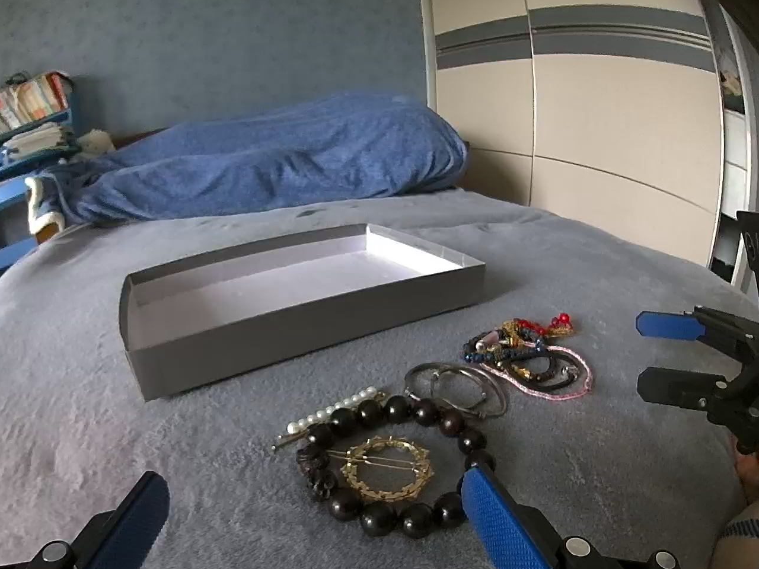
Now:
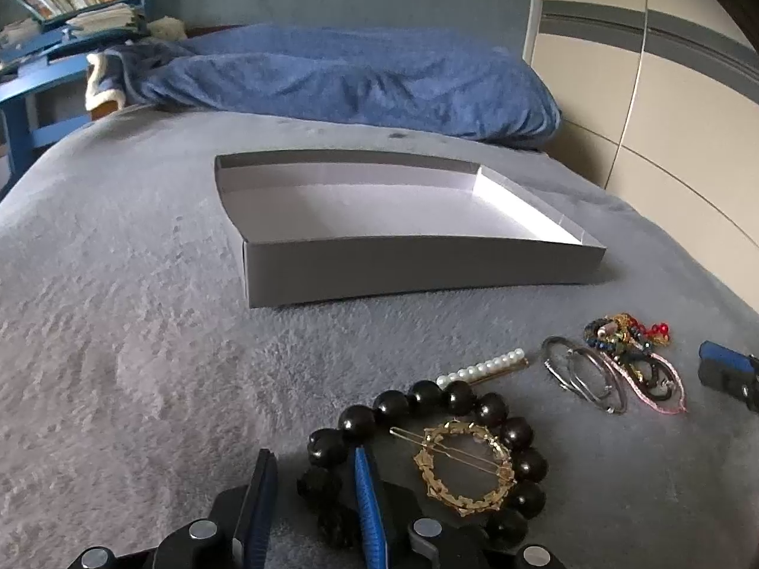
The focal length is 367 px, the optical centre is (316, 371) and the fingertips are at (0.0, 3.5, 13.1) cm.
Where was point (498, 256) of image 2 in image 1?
[370, 304]
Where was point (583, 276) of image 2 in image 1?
[471, 297]
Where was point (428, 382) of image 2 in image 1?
[282, 433]
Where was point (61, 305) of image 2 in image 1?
[15, 417]
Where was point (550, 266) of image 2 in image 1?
[430, 297]
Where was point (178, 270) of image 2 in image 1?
[99, 380]
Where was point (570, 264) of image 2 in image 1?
[452, 290]
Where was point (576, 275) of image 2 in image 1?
[463, 298]
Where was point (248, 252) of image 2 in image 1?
[131, 359]
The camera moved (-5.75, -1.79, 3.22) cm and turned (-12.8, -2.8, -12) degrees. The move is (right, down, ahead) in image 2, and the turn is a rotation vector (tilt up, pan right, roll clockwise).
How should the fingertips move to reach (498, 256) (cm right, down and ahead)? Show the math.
Same point in image 1: (370, 304)
Lens distortion: too large to triangulate
Depth by eye ≈ 19.0 cm
Right of the camera ≈ 10.7 cm
Down from the camera ≈ -6.8 cm
Offset = (right, down, depth) - fingertips = (10.7, -6.8, 19.0) - (0.0, 3.5, 13.1) = (10.7, -10.3, 5.9) cm
If I closed now, would that point be between the fingertips? no
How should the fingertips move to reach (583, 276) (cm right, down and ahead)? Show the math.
Same point in image 1: (471, 297)
Lens distortion: too large to triangulate
Depth by eye ≈ 23.3 cm
Right of the camera ≈ 21.8 cm
Down from the camera ≈ -7.8 cm
Offset = (right, down, depth) - fingertips = (21.8, -7.8, 23.3) - (0.0, 3.5, 13.1) = (21.8, -11.3, 10.2) cm
If I closed now, would that point be between the fingertips? no
